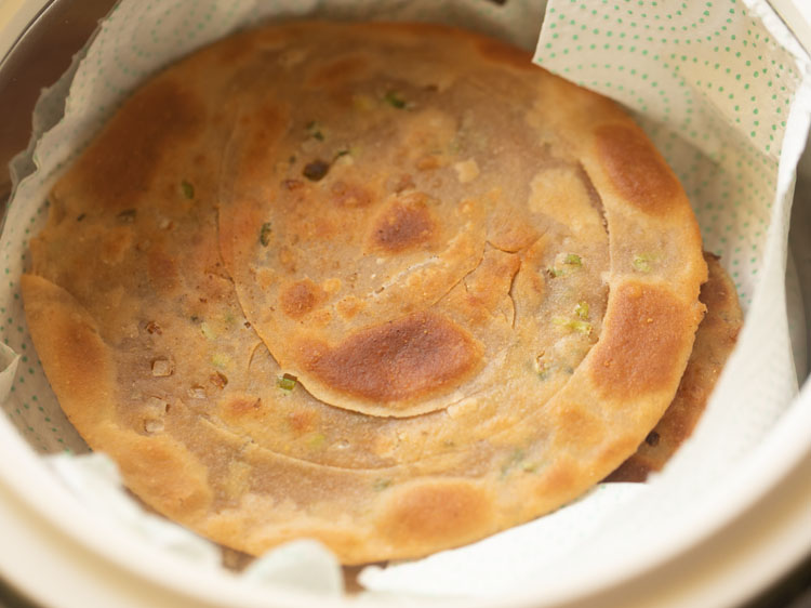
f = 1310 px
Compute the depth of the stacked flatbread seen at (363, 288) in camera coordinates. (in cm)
About 35.0 cm.
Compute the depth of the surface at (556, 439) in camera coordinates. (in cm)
About 32.1 cm.
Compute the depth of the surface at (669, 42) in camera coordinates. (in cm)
About 36.2 cm.
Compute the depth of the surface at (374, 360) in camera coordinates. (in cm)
About 33.6 cm.
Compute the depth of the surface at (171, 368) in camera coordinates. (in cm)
About 33.9 cm.
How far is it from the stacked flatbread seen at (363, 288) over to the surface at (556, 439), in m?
It comes to 0.067 m.
